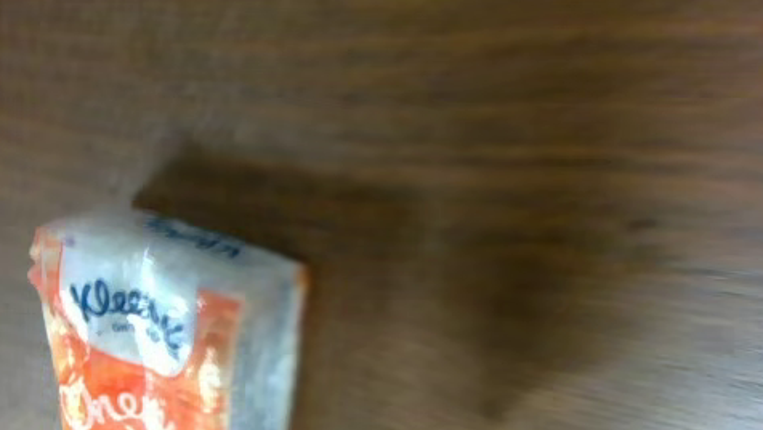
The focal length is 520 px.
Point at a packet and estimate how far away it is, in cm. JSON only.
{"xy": [172, 302], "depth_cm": 9.7}
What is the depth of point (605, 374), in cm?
9.3
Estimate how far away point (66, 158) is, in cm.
12.8
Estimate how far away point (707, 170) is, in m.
0.07
